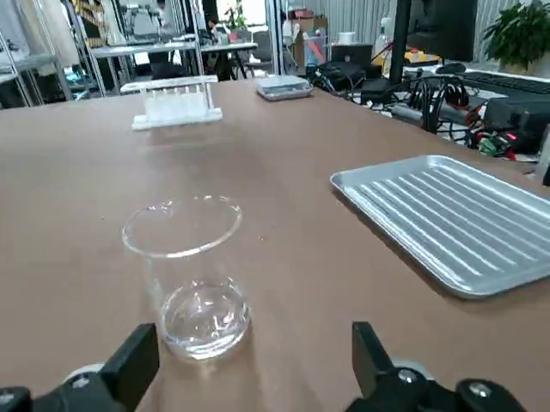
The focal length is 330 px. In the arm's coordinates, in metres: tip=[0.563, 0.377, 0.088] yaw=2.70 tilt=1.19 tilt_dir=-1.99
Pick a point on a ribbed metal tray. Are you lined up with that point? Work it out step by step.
Ribbed metal tray: at (470, 227)
Where the gripper would land, going straight down: below the image
Gap right in the image: about 0.212 m
Gap up in the image: about 0.193 m
Image right, in the arm's axes = (cos(yaw), sin(yaw)) = (cos(2.70), sin(2.70)) = (-0.904, 0.427)
Image up, in the arm's axes = (-sin(yaw), cos(yaw)) = (-0.427, -0.904)
Move = gap right * image right + gap up * image up = 0.212 * (-0.904, 0.427) + 0.193 * (-0.427, -0.904) = (-0.274, -0.084) m
Target = tip + move = (0.563, 0.377) + (-0.274, -0.084) = (0.289, 0.293) m
Length of the move = sqrt((-0.274)^2 + (-0.084)^2) = 0.287 m
Lined up (within 0.02 m)? 0.287 >= 0.02, so no
